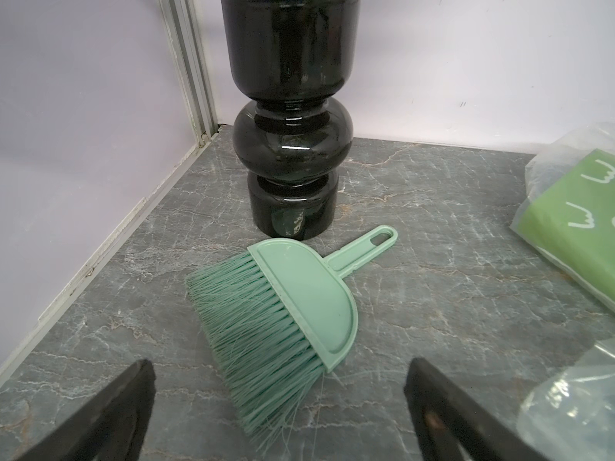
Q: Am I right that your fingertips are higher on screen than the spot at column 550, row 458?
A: yes
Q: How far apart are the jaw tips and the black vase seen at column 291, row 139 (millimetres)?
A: 161 millimetres
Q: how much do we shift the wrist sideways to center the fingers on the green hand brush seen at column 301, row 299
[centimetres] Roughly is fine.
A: 2 centimetres right
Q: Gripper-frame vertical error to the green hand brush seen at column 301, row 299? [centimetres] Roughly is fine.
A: 6 centimetres down
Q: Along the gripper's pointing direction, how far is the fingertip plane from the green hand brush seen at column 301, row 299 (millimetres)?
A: 103 millimetres
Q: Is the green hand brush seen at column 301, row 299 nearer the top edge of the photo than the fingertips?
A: yes
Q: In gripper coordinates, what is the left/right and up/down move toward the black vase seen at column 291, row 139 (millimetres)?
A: 14 millimetres right; 54 millimetres up
